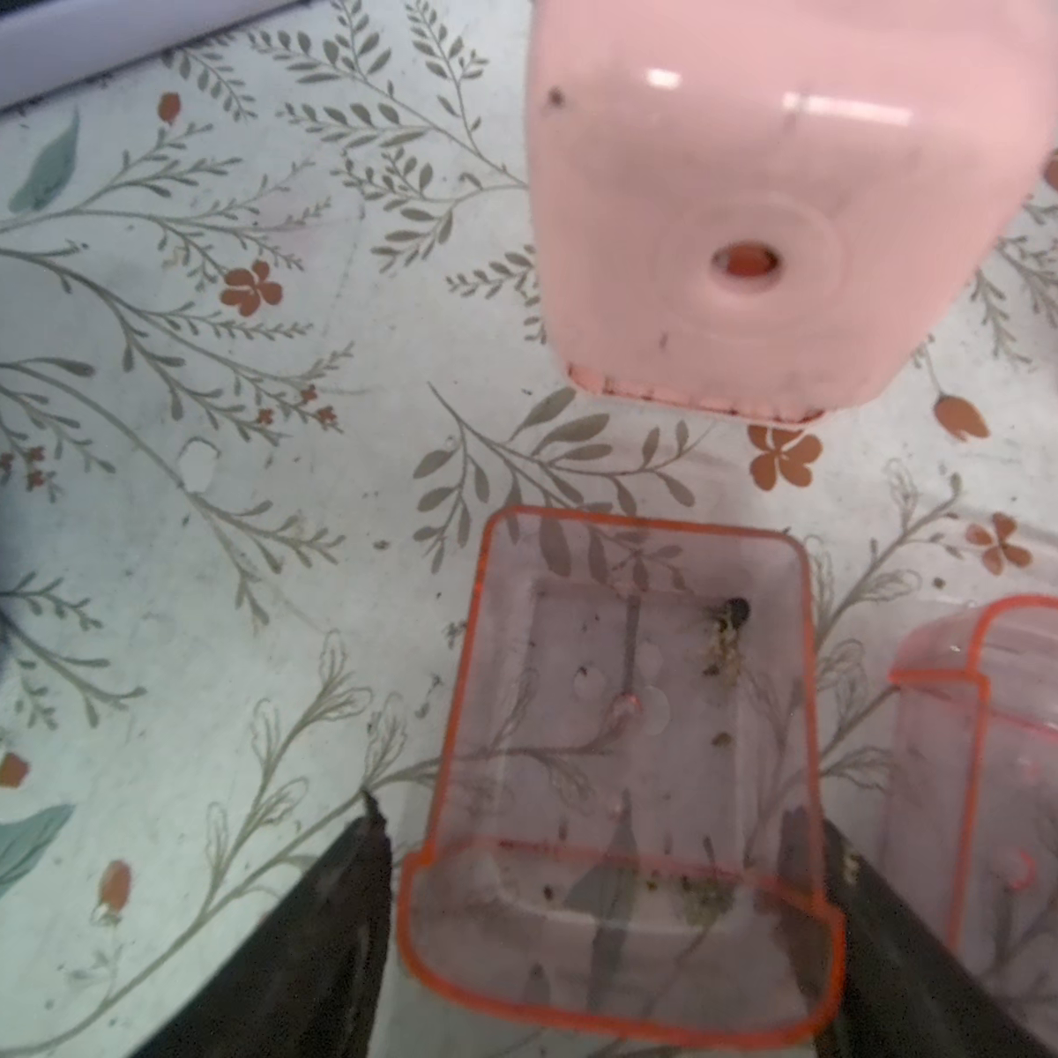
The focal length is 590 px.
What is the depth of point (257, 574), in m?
0.12
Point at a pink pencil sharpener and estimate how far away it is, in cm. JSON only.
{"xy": [783, 160], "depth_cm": 5.7}
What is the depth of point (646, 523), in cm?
12.2
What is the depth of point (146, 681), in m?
0.11
